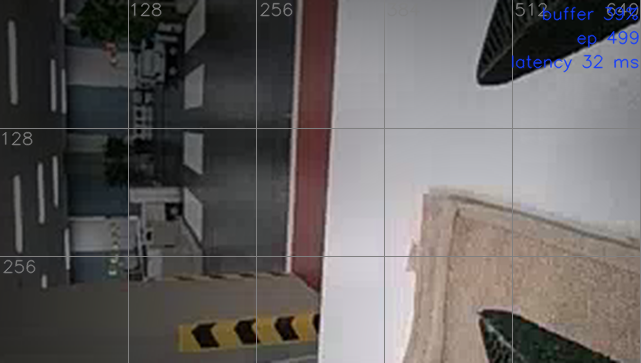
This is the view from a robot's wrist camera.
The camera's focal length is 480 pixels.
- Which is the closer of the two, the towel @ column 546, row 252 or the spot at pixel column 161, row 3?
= towel @ column 546, row 252
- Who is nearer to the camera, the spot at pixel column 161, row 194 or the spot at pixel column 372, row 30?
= spot at pixel column 372, row 30
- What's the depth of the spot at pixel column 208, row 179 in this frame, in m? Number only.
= 6.14
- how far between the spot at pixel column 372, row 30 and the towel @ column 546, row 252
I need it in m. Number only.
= 0.28
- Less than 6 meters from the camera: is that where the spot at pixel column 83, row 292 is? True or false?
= true
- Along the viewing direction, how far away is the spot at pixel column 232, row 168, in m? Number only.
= 4.79
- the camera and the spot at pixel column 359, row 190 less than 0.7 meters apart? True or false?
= true
